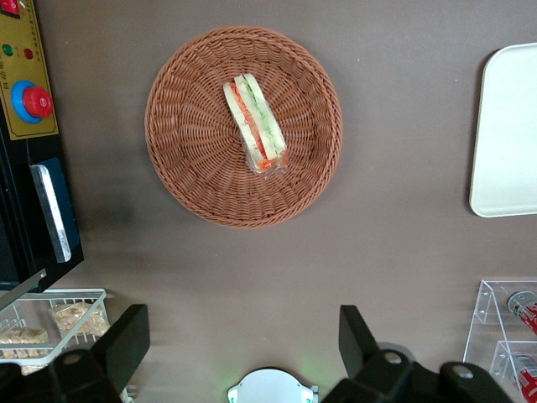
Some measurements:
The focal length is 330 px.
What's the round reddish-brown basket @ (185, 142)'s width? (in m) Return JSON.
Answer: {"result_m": 0.289}
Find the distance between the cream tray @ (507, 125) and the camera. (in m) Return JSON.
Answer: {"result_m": 0.501}
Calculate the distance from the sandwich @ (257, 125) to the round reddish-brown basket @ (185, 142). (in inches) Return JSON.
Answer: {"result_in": 6.1}
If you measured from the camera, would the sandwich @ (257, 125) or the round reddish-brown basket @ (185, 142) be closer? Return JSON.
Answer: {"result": "sandwich"}
